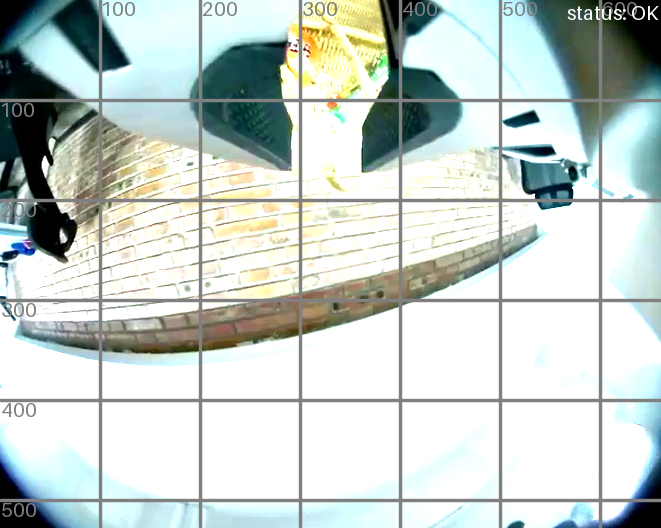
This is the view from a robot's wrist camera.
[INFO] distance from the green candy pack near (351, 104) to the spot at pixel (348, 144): 20.5 in.
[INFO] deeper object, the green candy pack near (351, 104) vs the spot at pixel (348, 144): The spot at pixel (348, 144).
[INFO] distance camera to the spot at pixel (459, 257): 32.1 in.
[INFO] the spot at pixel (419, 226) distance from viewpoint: 28.7 in.
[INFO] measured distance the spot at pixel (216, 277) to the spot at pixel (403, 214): 31.3 in.
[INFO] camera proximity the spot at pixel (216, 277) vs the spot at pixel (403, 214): The spot at pixel (216, 277).
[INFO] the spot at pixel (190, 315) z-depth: 20.5 in.
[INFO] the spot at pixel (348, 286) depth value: 26.1 in.
